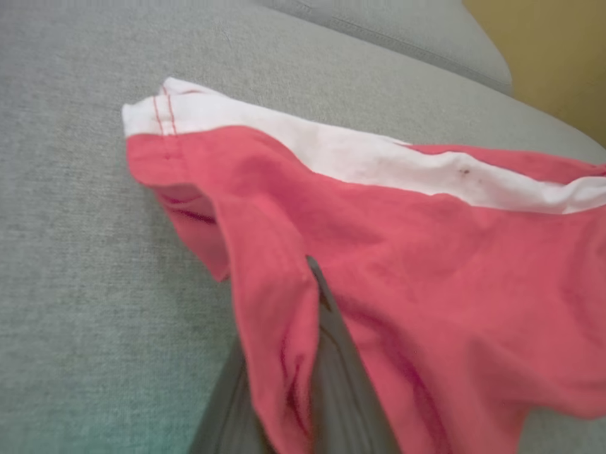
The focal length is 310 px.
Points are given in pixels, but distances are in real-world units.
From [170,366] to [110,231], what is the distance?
5.4cm

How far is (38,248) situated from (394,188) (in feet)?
0.485

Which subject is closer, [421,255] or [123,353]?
[123,353]

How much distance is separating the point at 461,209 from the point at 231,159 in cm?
11.8

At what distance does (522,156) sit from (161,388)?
0.231m

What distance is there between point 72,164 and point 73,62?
0.218ft

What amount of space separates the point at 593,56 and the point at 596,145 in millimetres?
209

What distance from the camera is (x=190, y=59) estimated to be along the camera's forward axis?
0.180 metres

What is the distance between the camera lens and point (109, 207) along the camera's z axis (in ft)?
0.378

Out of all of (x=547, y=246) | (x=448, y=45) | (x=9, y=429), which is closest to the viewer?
(x=9, y=429)

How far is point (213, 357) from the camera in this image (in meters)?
0.104

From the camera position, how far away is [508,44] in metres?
0.691

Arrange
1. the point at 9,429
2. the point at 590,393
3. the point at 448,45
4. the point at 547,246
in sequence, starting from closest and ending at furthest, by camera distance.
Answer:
the point at 9,429, the point at 590,393, the point at 547,246, the point at 448,45

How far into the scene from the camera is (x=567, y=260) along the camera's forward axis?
0.551 feet

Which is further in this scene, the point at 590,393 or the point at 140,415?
the point at 590,393

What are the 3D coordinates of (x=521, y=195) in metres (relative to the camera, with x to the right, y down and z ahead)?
(0.126, -0.018, 0.181)

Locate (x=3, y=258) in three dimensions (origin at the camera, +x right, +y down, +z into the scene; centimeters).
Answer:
(-9.8, 1.0, 9.4)

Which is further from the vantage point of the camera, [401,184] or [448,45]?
[448,45]

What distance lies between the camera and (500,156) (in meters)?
0.194

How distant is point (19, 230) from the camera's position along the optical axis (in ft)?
0.326

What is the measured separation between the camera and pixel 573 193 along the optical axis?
0.188 metres

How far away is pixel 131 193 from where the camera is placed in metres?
0.121

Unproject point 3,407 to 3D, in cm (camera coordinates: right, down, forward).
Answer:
(-8.4, 5.1, 7.7)
